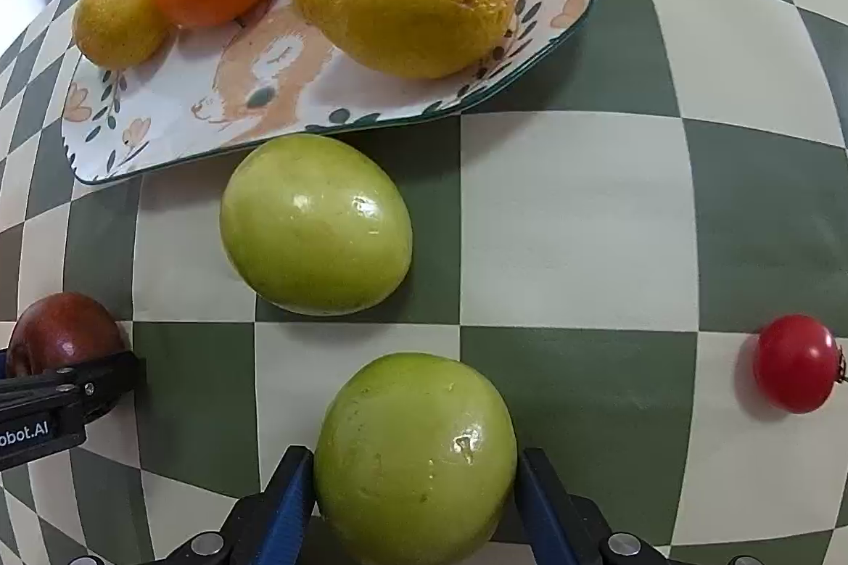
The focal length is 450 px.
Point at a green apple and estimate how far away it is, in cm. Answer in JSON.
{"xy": [416, 446], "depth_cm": 9.4}
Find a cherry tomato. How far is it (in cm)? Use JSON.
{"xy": [799, 361], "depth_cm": 9.6}
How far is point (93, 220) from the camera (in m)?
0.198
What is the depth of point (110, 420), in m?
0.196
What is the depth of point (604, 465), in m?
0.133
